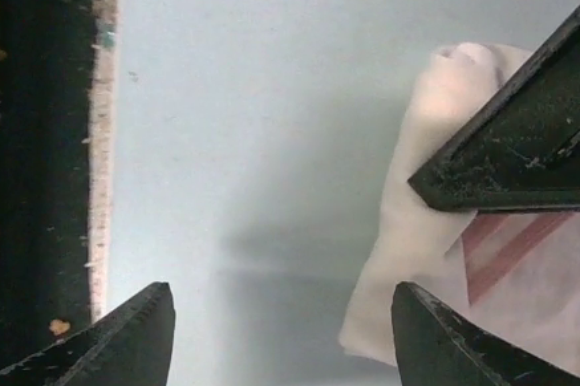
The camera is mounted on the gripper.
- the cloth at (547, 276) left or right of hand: Right
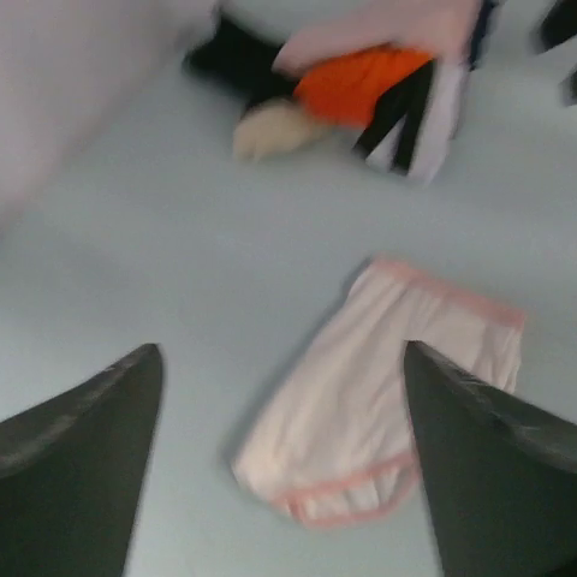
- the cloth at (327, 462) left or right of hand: Right
